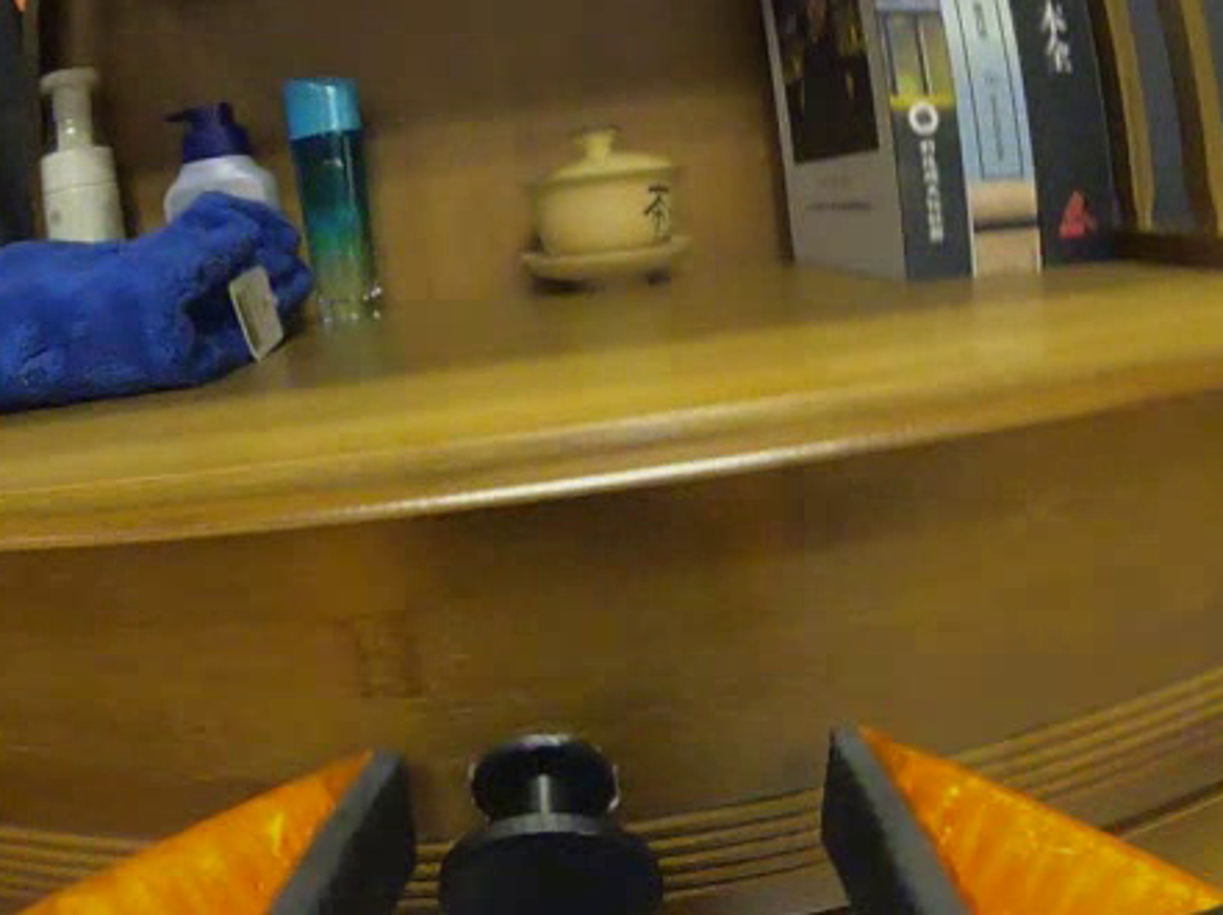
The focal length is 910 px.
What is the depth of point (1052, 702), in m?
0.196
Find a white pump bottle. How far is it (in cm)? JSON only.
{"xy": [84, 164], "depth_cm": 44.6}
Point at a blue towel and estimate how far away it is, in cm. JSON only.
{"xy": [56, 320], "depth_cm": 27.0}
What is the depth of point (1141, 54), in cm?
31.4
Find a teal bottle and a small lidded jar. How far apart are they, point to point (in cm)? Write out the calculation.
Teal bottle: at (331, 198), depth ≈ 46.2 cm
Small lidded jar: at (603, 209), depth ≈ 43.3 cm
Difference across the image ≈ 14.7 cm
Depth difference = 46.2 - 43.3 = 2.9 cm
Distance = sqrt(difference across the image^2 + depth difference^2) = sqrt(14.7^2 + 2.9^2) = 15.0 cm
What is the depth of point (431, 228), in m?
0.524
